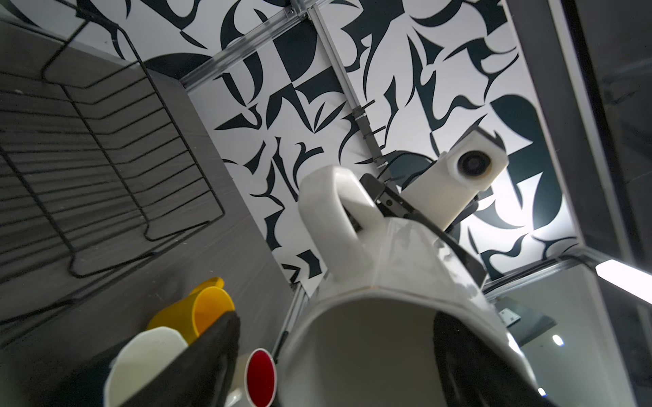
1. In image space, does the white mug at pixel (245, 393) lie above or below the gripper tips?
Below.
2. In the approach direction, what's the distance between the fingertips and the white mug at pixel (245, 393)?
12.6 centimeters.
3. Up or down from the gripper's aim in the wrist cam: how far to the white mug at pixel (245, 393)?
Down by 32.9 centimeters.
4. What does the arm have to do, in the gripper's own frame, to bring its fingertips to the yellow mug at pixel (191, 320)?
Left by 19.1 centimeters; down by 19.2 centimeters; forward by 14.4 centimeters.
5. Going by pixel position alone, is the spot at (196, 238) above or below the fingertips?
Above.
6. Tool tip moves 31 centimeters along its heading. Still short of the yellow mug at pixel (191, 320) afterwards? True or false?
False.
